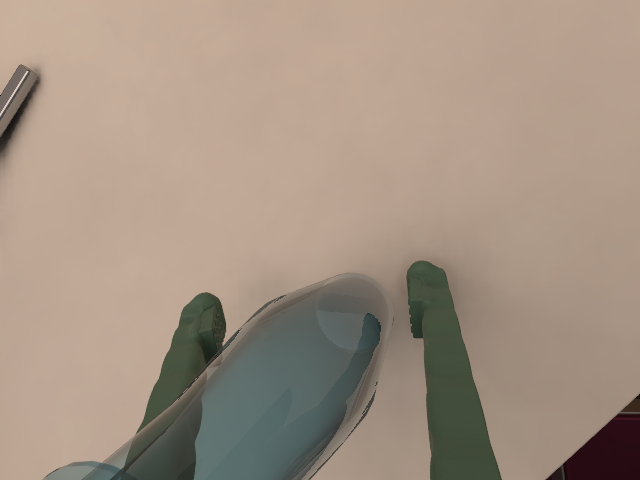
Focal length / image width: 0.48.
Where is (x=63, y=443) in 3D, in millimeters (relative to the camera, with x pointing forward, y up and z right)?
(250, -160, -202)

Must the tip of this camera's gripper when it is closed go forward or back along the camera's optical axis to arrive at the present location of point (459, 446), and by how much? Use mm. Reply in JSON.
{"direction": "back", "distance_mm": 107}

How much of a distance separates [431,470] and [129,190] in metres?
0.241

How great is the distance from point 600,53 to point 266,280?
0.704ft

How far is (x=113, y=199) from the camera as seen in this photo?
0.753 feet

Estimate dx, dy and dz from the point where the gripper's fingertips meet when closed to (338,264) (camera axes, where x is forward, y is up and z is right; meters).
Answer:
(0.022, 0.016, 0.014)

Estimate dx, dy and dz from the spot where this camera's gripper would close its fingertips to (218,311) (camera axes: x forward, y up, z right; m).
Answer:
(-0.010, -0.005, -0.048)

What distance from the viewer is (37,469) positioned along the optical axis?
25.8 cm

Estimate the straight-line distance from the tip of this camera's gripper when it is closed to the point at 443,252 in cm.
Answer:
7.6

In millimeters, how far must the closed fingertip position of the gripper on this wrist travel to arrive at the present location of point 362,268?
36

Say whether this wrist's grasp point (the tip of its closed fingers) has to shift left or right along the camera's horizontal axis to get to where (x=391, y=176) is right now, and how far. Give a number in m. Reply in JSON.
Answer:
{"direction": "right", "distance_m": 0.044}

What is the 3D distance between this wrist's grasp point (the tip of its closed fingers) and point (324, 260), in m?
0.031

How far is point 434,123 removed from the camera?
17.7cm

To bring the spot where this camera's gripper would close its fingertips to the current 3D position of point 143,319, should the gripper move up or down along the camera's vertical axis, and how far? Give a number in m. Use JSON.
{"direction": "down", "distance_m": 0.026}

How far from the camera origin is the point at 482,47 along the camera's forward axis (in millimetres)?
169

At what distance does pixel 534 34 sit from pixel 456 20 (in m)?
0.040

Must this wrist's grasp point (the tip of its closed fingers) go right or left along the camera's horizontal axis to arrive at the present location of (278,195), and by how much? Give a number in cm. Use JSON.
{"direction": "left", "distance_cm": 2.3}

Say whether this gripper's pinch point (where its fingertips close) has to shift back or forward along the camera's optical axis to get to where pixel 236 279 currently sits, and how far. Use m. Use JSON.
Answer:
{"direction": "forward", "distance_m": 0.038}

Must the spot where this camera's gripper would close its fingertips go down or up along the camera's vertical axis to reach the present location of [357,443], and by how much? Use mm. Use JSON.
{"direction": "down", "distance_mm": 94}

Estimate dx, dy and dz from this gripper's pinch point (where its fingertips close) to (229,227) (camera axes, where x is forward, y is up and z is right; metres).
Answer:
(0.038, 0.039, -0.057)
